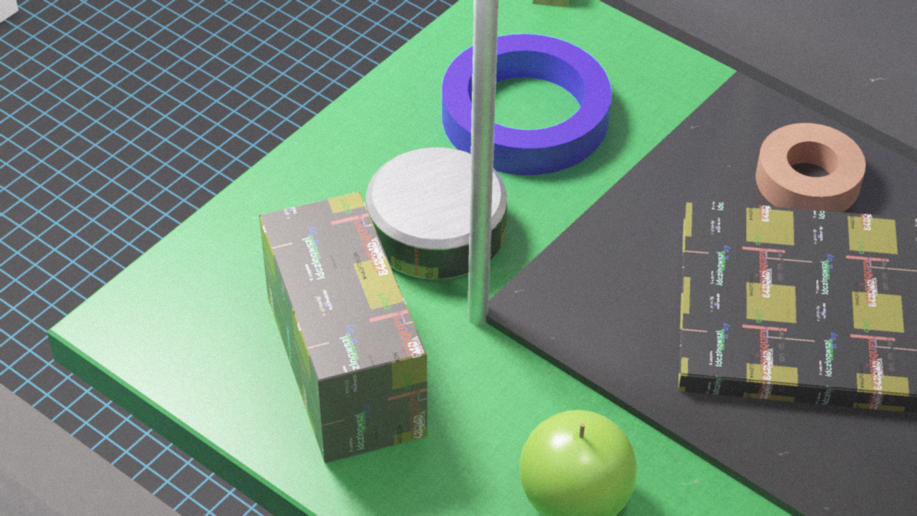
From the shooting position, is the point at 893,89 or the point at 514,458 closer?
the point at 893,89

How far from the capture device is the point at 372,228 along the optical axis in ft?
3.19

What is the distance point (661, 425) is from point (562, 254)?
0.448ft

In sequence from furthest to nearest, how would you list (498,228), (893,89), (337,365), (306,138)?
(306,138)
(498,228)
(337,365)
(893,89)

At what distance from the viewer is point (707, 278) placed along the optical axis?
1017 millimetres

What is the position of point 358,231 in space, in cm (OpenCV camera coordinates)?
(-5.6, -1.5, 96.9)

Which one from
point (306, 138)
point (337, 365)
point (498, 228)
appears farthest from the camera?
point (306, 138)

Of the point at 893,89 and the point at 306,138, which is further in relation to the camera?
the point at 306,138

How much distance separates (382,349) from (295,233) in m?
0.10

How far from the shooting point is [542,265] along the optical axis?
3.423ft

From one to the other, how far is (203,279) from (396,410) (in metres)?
0.17

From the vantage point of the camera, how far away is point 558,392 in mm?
987

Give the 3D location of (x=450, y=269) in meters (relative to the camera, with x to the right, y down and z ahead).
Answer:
(-0.004, 0.007, 1.033)

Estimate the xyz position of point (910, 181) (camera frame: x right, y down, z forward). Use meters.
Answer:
(0.284, -0.048, 1.094)

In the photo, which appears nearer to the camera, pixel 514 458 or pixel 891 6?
pixel 891 6

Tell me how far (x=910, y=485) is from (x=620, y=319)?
18.9 cm

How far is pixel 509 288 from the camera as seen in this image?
1031 millimetres

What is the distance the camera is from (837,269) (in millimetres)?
1023

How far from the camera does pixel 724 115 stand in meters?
1.13

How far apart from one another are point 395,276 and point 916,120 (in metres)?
0.39

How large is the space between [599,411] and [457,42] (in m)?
0.33

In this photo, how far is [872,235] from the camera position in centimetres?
104.1

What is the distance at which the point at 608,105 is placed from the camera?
3.653ft
